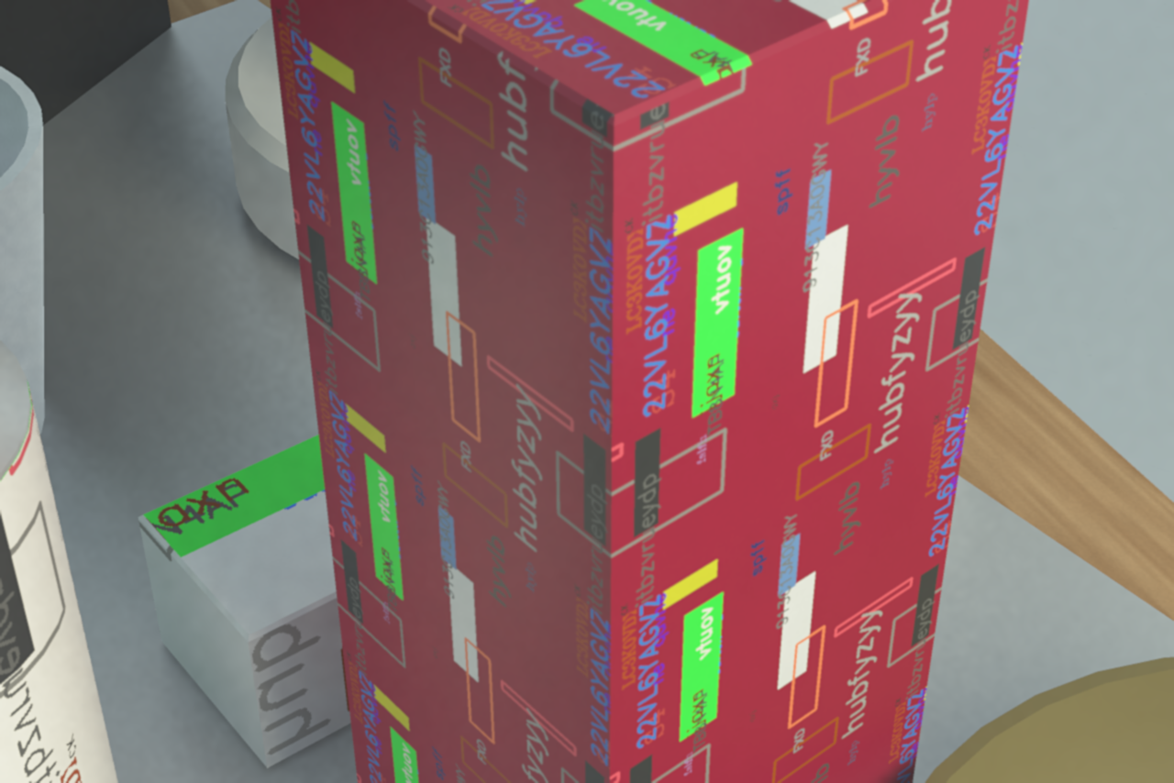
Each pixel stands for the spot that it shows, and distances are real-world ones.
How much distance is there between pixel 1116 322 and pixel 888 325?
5.959 feet

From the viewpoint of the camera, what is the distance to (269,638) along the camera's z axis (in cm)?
38.2

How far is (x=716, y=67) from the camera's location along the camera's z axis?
22.8cm

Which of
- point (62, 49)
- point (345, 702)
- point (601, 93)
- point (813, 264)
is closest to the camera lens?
point (601, 93)

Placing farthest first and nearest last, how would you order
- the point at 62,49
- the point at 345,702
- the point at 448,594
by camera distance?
the point at 62,49, the point at 345,702, the point at 448,594

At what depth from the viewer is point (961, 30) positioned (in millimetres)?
255

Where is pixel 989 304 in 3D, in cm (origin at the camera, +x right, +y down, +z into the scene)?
(40.7, -8.8, 204.9)

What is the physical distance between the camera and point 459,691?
1.037 ft

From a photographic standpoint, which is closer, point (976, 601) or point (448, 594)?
point (448, 594)

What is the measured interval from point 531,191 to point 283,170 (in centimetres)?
28.8

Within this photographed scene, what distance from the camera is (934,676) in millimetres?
421

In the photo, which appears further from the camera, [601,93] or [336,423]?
[336,423]

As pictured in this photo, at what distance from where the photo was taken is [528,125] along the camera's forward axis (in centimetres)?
23.3

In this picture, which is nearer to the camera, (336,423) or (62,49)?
(336,423)

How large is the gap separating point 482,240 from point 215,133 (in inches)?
13.94

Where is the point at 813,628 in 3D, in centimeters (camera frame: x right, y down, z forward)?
(3.4, 3.6, 30.6)

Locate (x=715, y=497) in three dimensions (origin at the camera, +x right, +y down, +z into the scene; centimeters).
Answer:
(1.7, 1.4, 27.0)

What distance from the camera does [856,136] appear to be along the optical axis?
0.251 metres

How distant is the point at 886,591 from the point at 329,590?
0.396ft

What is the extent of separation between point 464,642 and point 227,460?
0.596ft

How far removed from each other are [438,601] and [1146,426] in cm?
168.2

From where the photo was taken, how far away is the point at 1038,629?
43.1 centimetres

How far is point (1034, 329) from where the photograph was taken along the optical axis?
201.7 centimetres
